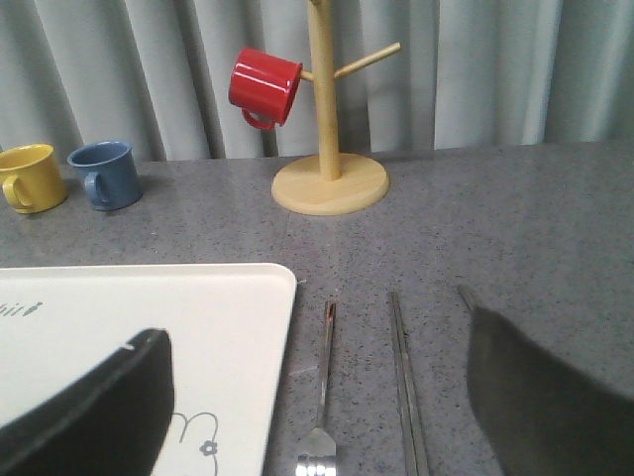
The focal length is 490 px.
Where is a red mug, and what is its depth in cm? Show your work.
Position in the image: (264, 79)
Endpoints: (231, 80), (292, 100)
Size in the image = √((292 − 231)² + (100 − 80)²) = 64 px
Physical size ≈ 7.0 cm
Distance = focal length × physical size / size in the image = 490 × 7.0 / 64 = 53.6 cm
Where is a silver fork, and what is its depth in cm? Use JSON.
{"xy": [318, 446], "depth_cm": 32.1}
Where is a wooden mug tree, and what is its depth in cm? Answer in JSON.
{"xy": [333, 182], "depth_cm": 60.1}
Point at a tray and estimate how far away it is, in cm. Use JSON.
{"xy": [66, 317], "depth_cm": 44.1}
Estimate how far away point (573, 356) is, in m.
0.365
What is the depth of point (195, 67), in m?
0.683
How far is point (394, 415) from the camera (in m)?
0.337
